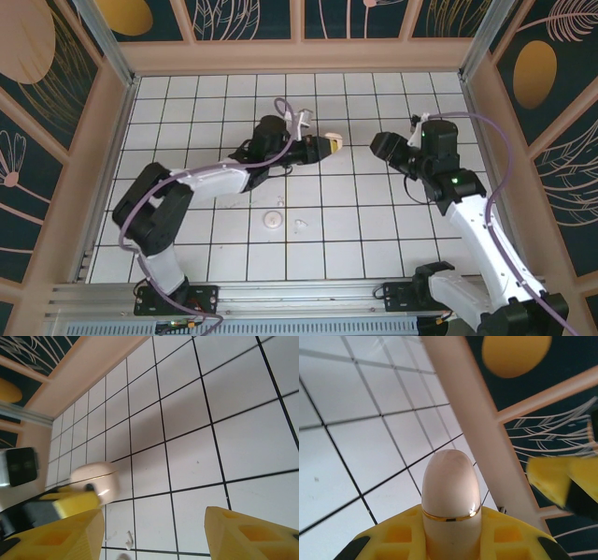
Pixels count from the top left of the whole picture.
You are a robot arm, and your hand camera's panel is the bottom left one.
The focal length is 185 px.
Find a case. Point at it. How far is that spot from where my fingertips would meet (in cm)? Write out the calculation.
Where the fingertips would meet: pixel (153, 518), depth: about 9.3 cm
Case: pixel (96, 475), depth: about 18.3 cm
Ahead = object depth - fingertip depth = 18.3 - 9.3 = 9.0 cm
Right of the fingertips: about -5.5 cm
Down from the fingertips: about -0.9 cm
Distance = sqrt(ahead^2 + right^2 + down^2) = sqrt(9.0^2 + (-5.5)^2 + (-0.9)^2) = 10.6 cm
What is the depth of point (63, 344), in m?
0.530
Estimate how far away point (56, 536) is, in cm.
7.1
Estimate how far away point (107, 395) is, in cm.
56.1
